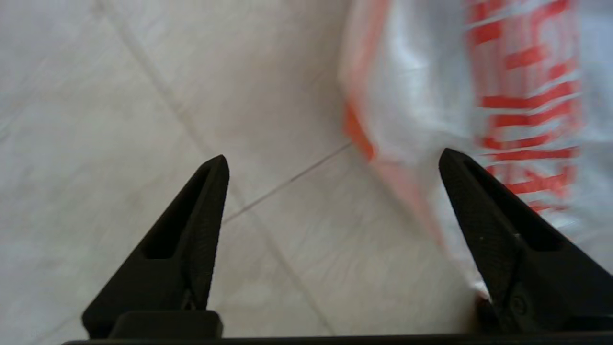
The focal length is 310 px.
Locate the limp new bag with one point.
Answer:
[431,96]

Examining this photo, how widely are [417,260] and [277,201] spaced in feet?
0.65

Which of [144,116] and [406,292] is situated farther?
[406,292]

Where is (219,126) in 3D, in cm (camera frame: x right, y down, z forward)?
(-7.4, -4.4, 27.3)

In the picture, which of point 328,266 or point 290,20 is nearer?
point 290,20

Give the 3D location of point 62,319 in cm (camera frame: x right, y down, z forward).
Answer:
(-21.9, 13.0, 28.3)

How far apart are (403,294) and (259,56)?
325 millimetres

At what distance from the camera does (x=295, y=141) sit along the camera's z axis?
0.29 metres

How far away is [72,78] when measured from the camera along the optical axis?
9.25 inches

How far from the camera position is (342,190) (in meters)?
0.32

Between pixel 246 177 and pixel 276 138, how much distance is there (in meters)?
0.05

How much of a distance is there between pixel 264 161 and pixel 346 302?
0.668 ft

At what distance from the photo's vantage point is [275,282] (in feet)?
1.10

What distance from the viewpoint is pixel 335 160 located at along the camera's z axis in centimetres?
30.9

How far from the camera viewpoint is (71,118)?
0.24 metres

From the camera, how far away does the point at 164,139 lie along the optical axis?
264mm

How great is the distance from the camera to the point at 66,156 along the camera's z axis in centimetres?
24.7

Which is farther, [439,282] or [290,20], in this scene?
[439,282]
